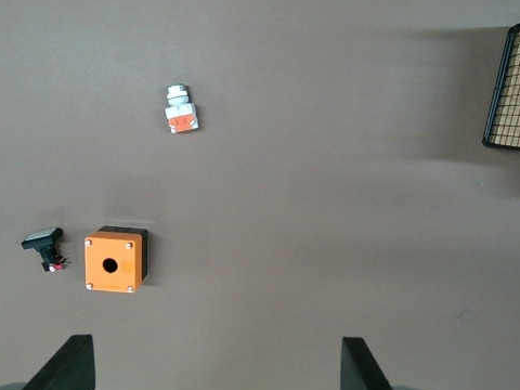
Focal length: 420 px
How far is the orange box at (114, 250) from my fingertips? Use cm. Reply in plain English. From the fingertips, the distance to the orange box comes to 44.7cm.
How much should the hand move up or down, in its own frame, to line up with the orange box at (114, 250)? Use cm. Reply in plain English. The up/down offset of the orange box at (114, 250) from the tool axis, in gripper coordinates, is 4.1cm down.
